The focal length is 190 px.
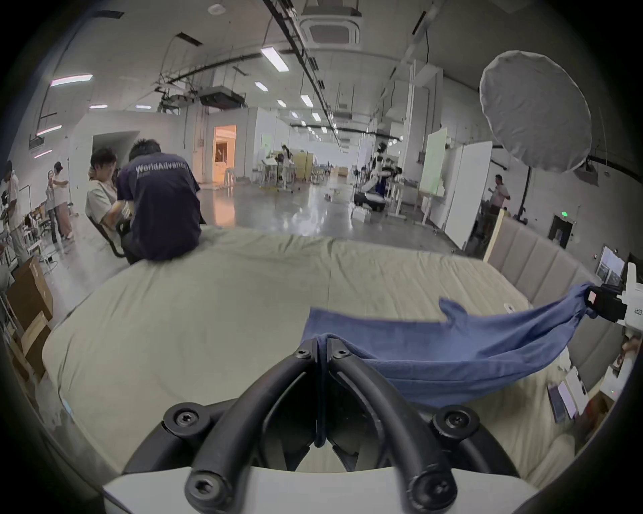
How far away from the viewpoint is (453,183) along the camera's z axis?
109.95 inches

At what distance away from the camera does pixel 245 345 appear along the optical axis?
1.261 feet

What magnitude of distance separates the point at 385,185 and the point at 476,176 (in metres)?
2.222

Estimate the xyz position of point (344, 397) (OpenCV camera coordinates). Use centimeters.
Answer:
(1.0, 6.4, 7.2)

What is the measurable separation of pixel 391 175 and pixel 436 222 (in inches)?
54.76

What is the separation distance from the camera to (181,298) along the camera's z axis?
18.74 inches

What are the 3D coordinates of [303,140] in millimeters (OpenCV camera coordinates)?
(-653, -4291, 6097)

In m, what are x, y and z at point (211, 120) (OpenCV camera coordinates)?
(-4.078, -5.057, 5.053)

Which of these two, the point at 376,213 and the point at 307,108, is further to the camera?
the point at 307,108

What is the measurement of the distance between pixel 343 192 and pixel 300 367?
5.631 metres

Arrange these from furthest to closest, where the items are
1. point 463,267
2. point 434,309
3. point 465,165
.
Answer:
1. point 465,165
2. point 463,267
3. point 434,309

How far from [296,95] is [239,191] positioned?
13.828ft

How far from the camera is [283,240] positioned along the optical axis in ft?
3.066

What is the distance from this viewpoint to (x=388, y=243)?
8.048ft

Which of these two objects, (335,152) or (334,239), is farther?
(335,152)

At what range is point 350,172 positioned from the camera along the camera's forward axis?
235.29 inches

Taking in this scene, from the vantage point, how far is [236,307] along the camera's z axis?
19.29 inches

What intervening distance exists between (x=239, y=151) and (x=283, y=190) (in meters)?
2.621

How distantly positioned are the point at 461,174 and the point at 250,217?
145.67 inches

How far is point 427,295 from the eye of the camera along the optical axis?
24.76 inches

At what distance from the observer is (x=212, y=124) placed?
512.1 centimetres

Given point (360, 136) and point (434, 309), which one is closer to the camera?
point (434, 309)

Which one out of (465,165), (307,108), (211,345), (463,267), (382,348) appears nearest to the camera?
(211,345)
